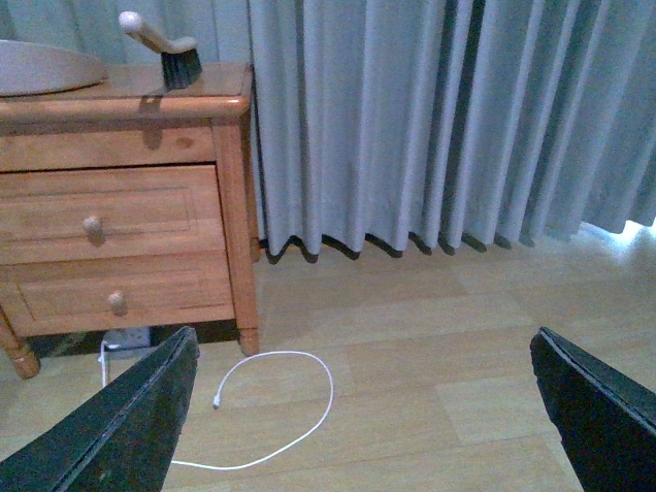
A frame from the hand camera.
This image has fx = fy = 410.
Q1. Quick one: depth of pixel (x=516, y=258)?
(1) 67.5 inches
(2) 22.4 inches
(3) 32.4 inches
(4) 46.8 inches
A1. 4

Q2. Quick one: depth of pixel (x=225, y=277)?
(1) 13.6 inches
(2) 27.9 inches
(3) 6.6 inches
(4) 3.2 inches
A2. 2

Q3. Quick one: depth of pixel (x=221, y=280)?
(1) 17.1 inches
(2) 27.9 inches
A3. 2

